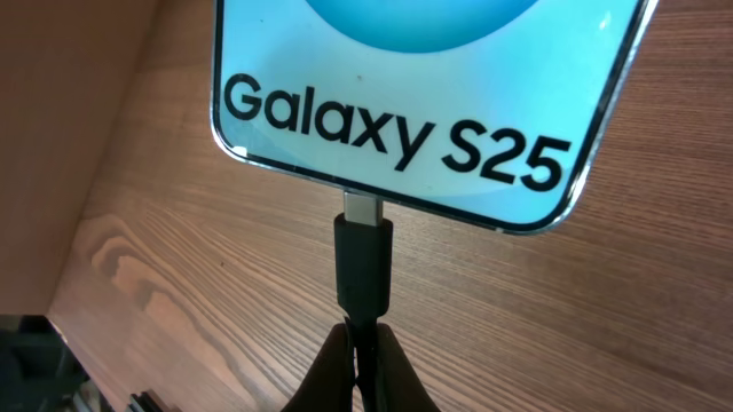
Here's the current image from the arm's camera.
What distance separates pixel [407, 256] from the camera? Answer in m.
0.324 meters.

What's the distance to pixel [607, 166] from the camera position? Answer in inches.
10.1 inches.

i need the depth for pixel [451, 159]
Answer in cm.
6.3 centimeters.

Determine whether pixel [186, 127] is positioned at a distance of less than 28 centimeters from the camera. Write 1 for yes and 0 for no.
0

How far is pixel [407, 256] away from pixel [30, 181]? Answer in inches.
28.7 inches.

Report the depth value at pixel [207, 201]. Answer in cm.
50.6 centimeters.

